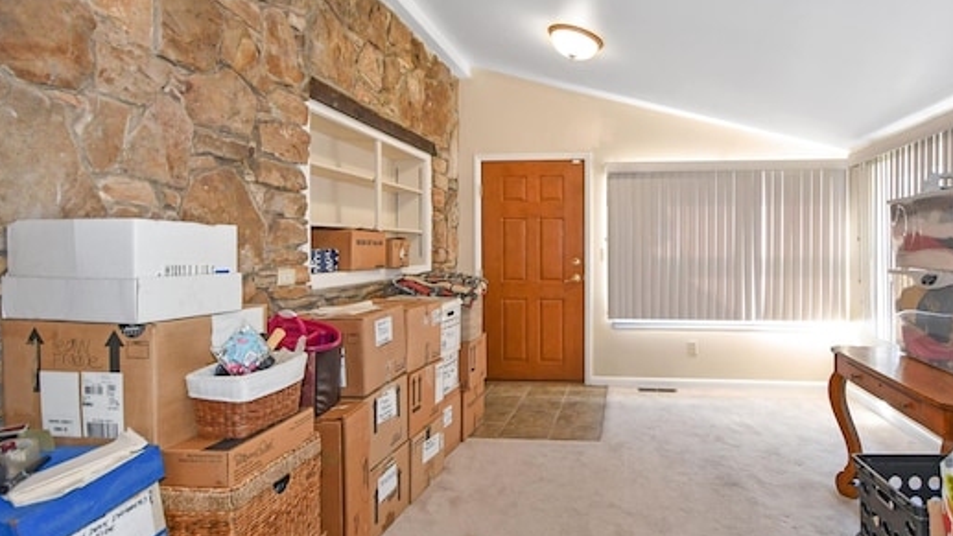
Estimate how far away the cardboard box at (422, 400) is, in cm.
285.2
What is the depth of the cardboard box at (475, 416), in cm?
365.0
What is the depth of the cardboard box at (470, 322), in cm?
371.2
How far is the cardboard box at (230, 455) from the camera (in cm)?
133.5
